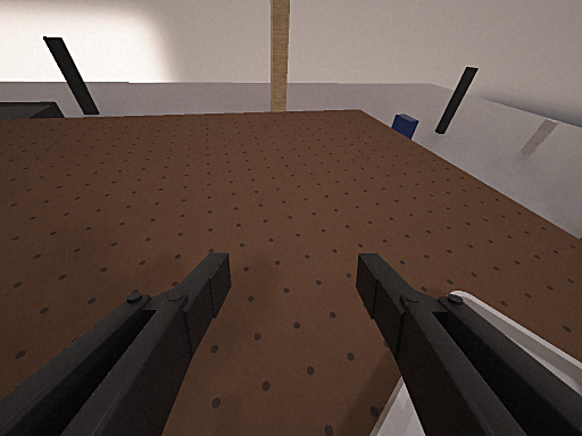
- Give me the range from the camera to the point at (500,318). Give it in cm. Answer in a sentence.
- From where the picture was taken, the point at (500,318) is about 17.2 centimetres away.
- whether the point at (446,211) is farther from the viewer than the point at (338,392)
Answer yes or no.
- Yes.
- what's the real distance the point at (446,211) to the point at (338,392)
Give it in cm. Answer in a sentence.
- A string stretched from the point at (446,211) to the point at (338,392) would measure 26.7 centimetres.
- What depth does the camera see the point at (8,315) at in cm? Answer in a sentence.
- The depth of the point at (8,315) is 16.7 centimetres.
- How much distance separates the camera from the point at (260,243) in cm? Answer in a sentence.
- Looking through the camera, the point at (260,243) is about 23.6 centimetres away.
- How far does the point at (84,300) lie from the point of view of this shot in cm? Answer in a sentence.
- Measured from the camera, the point at (84,300) is 17.9 centimetres away.
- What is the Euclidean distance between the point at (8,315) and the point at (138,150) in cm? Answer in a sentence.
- Taking depth into account, the point at (8,315) and the point at (138,150) are 28.9 centimetres apart.
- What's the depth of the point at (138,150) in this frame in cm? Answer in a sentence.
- In this image, the depth of the point at (138,150) is roughly 37.8 centimetres.
